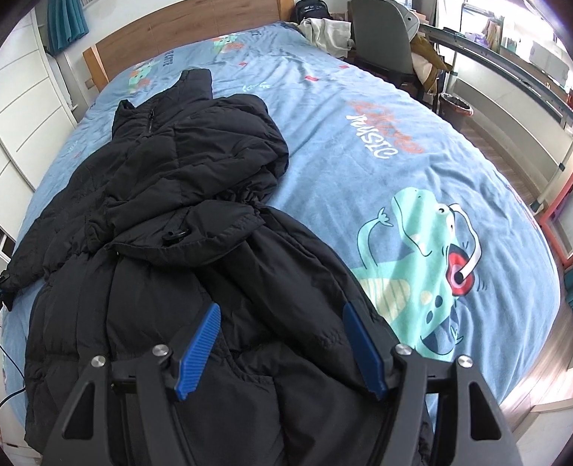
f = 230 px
Input: Depth to pixel (336, 325), please. Measure in inches. Format: JSON
Output: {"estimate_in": 6.7}
Input: If you measured straight from pixel (278, 310) to pixel (282, 242) with a ruler, what would you get? Measure in inches. Format: JSON
Output: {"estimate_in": 2.6}
Input: Is it the case that pixel (371, 106) lies farther from the camera than pixel (278, 310)? Format: JSON
Output: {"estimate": true}
Input: How far away does pixel (167, 276) sit from the point where this was shot? Measure in inches. Format: JSON
Output: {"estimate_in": 7.4}
Input: How far is pixel (161, 260) to pixel (336, 325)? Measure in inches. Format: JSON
Output: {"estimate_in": 6.4}
